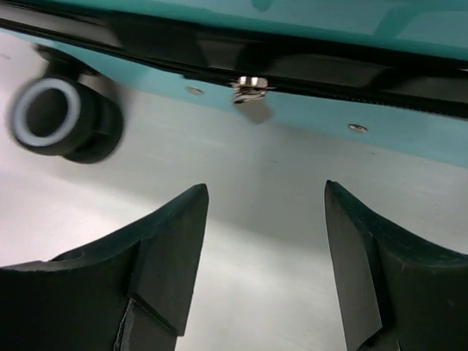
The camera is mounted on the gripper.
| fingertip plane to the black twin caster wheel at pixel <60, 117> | 3.4 in. |
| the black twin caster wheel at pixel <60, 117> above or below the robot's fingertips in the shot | Above. |
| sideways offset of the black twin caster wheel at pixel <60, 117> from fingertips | Left: 5.7 in. |
